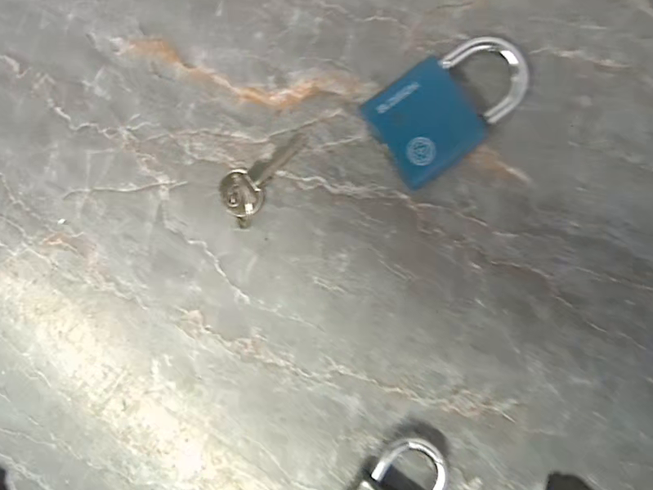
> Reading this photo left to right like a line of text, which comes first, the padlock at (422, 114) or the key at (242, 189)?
the key
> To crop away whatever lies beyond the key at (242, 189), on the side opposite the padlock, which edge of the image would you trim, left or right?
left
